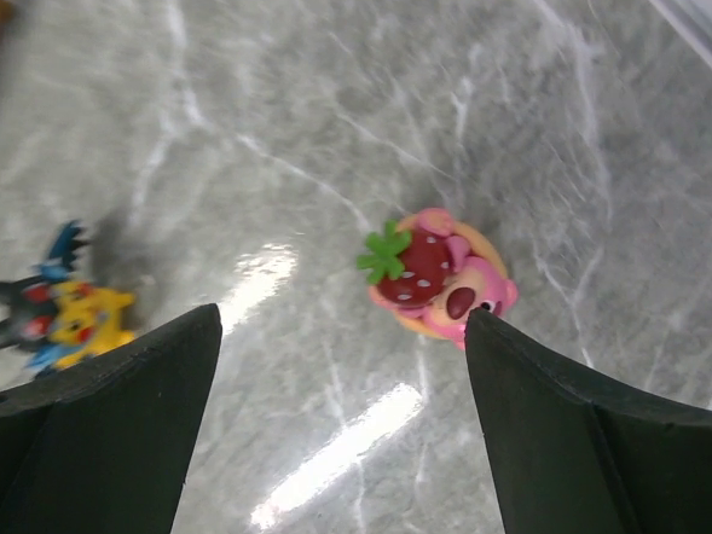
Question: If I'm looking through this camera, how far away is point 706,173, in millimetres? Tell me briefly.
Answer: Approximately 203 mm.

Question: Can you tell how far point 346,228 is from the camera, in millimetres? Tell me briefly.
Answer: Somewhere near 230 mm.

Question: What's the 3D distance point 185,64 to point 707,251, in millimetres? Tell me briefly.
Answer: Close to 258 mm.

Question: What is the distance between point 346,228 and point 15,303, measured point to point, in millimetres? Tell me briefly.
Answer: roughly 146 mm

